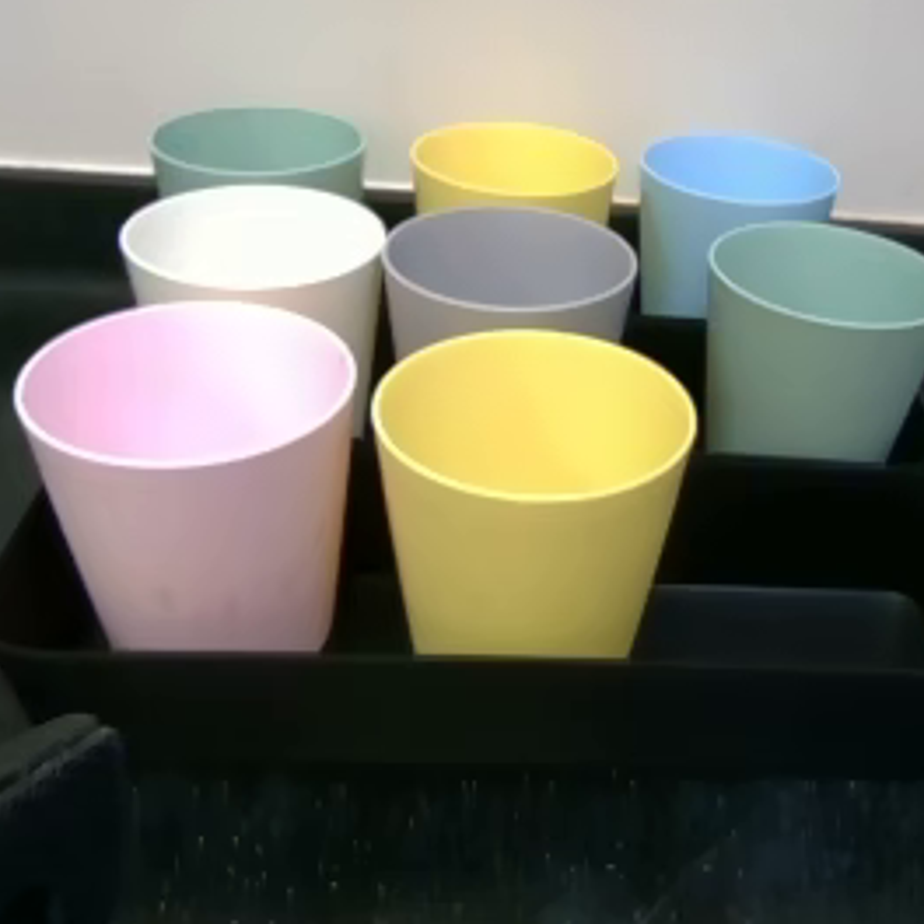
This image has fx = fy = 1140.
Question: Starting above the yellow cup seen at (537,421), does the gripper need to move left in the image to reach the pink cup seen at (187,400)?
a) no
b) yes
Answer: b) yes

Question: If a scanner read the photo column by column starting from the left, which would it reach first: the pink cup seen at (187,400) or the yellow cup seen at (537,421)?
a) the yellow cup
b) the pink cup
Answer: b) the pink cup

